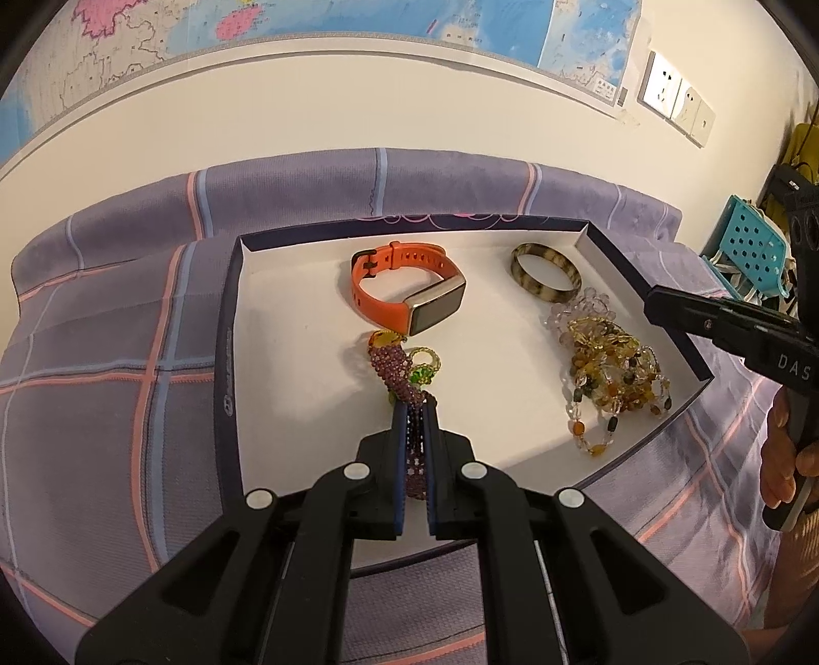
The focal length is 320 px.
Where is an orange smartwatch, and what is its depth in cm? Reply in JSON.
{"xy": [433, 303], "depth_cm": 16.4}
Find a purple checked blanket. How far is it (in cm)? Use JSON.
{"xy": [146, 282], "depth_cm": 16.5}
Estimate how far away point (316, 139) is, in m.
0.232
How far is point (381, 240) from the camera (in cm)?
20.6
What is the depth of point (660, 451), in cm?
14.4
